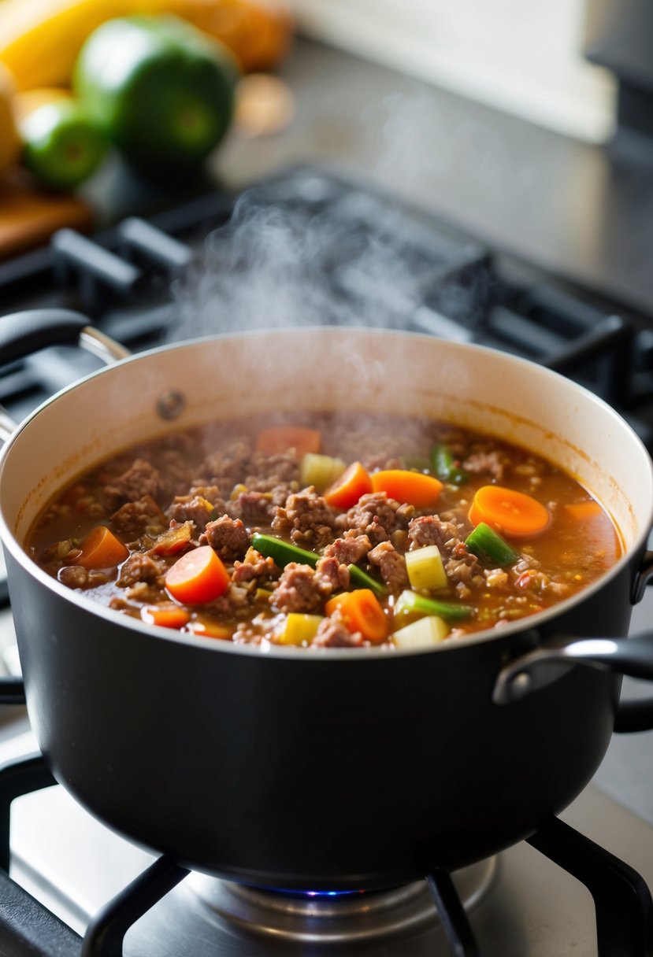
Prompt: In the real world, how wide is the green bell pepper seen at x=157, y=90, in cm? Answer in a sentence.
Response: Width-wise, the green bell pepper seen at x=157, y=90 comes in at 8.5 centimeters.

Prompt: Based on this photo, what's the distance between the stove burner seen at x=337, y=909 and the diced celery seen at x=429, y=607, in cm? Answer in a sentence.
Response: The stove burner seen at x=337, y=909 and the diced celery seen at x=429, y=607 sit about 10.9 centimeters from each other.

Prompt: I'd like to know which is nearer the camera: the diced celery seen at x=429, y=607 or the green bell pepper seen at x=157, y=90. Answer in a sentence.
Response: Weighing the diced celery seen at x=429, y=607 against the green bell pepper seen at x=157, y=90 for camera distance, the nearer is the diced celery.

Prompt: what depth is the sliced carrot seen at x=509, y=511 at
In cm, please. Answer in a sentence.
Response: The camera is separated from the sliced carrot seen at x=509, y=511 by 68.5 centimeters.

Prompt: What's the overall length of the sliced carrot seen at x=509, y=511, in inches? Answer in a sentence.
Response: Tip to tip, the sliced carrot seen at x=509, y=511 measures about 1.2 inches.

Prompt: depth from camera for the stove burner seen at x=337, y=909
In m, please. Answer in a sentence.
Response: The range from the camera to the stove burner seen at x=337, y=909 is 0.603 meters.

